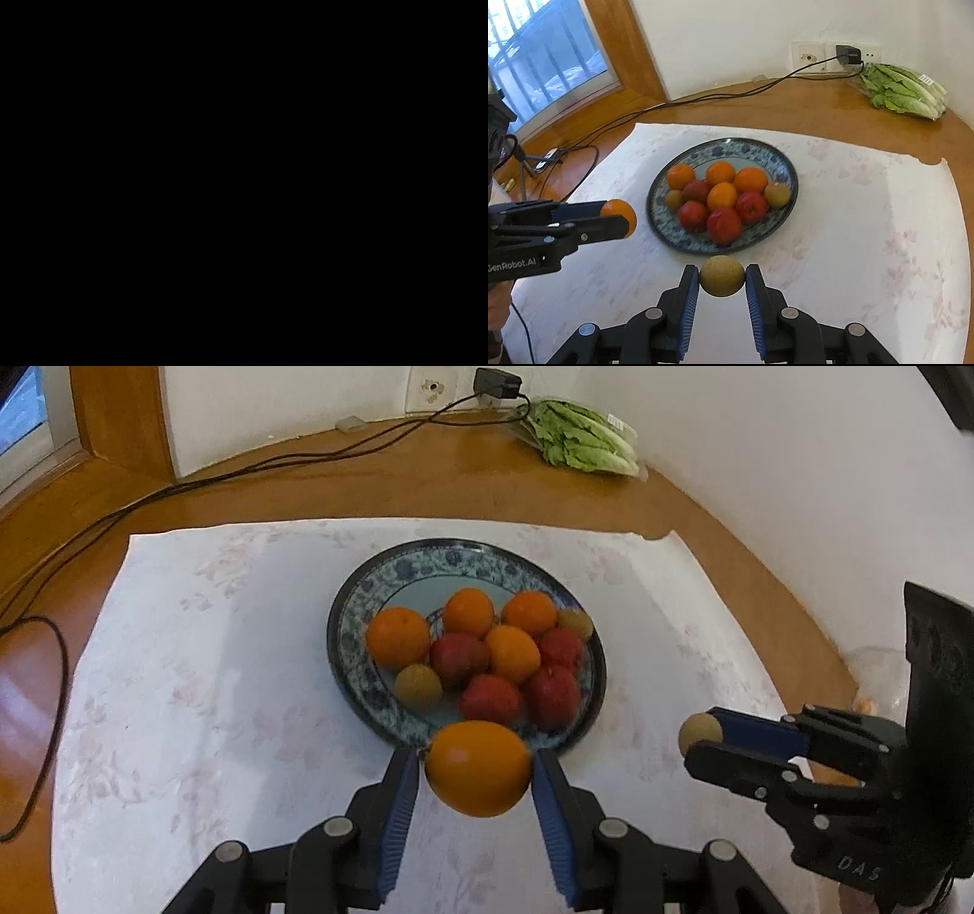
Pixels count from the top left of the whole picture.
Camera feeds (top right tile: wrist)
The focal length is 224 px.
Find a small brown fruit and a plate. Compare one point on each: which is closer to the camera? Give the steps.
Small brown fruit: at (722, 276), depth ≈ 11.5 cm
Plate: at (786, 166), depth ≈ 24.5 cm
Depths: 11.5 < 24.5
Closer to the camera: small brown fruit
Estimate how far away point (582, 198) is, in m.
0.33
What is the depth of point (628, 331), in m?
0.07
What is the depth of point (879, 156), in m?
0.25
